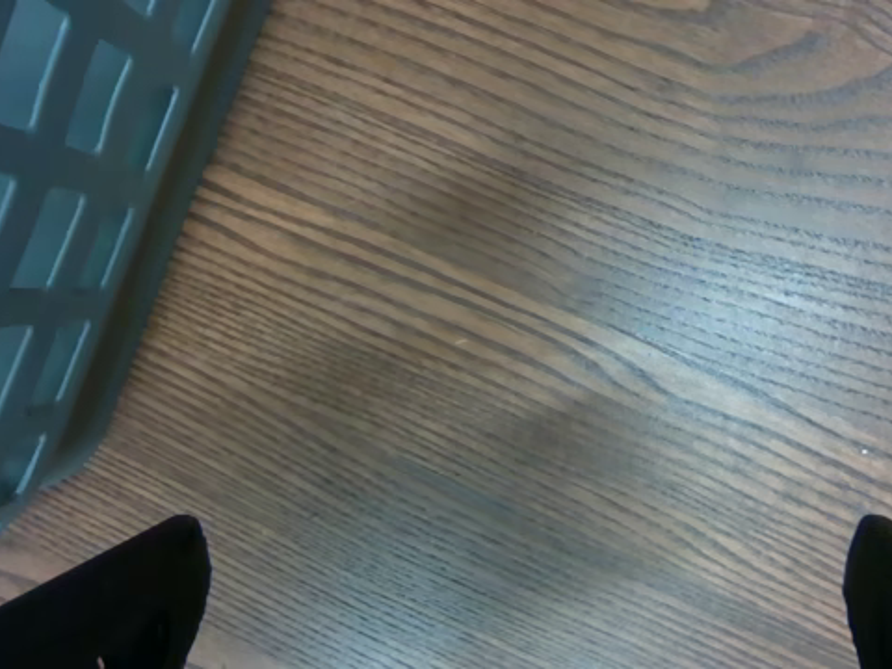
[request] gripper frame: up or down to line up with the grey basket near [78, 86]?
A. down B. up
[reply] B
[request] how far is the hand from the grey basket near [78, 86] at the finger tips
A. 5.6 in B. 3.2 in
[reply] A
